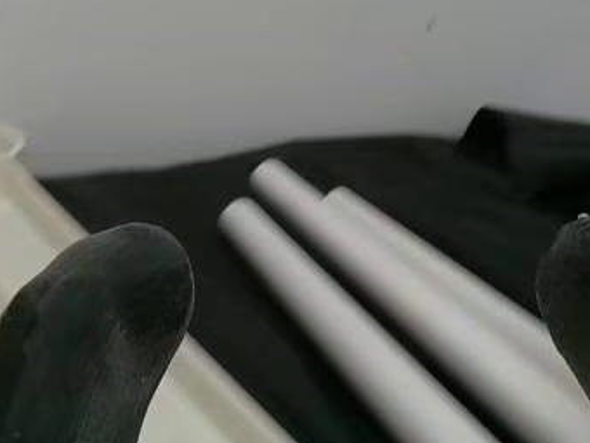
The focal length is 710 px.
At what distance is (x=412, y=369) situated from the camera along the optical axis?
0.338 meters

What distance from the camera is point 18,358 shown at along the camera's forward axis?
0.215ft

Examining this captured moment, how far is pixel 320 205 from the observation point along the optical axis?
485 mm

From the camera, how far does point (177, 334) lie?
0.100 metres

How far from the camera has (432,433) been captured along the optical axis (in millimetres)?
304

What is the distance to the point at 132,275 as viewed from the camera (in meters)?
0.087

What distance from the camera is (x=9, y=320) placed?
2.80 inches

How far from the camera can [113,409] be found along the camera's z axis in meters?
0.076

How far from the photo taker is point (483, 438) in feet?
0.983
